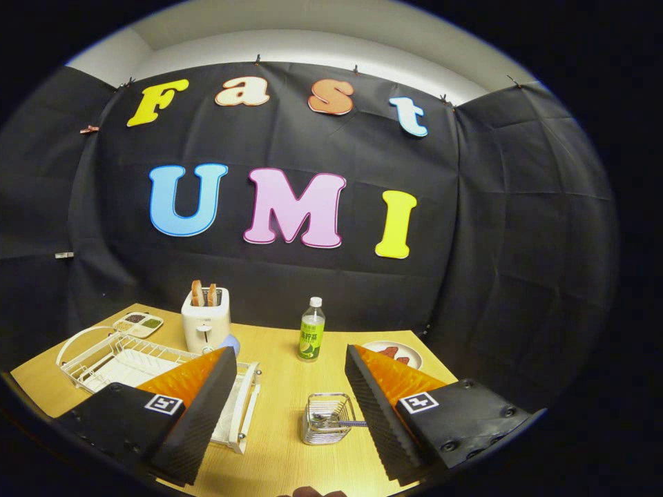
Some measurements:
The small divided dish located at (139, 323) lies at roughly 49.2 cm from the camera.
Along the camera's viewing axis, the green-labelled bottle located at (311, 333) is 51.4 cm out.
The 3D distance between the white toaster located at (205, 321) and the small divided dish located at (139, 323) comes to 34.2 cm.
